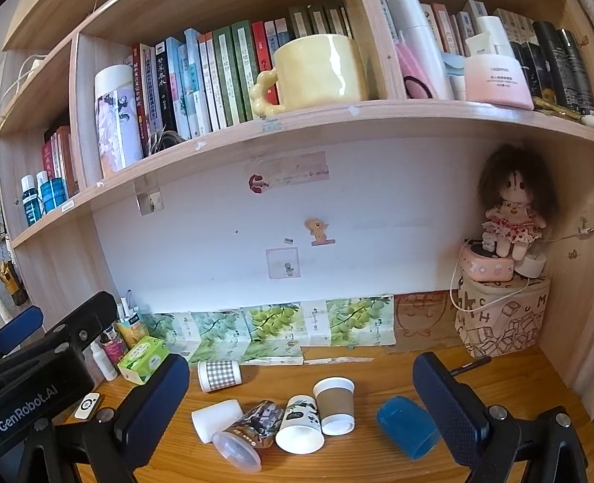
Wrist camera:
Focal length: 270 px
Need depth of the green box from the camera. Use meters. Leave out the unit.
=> 0.545
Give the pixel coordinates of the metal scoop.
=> Metal scoop not found
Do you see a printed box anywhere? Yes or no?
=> Yes
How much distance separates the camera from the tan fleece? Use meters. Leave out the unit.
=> Not in this picture
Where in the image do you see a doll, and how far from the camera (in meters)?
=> (512,226), 0.382 m
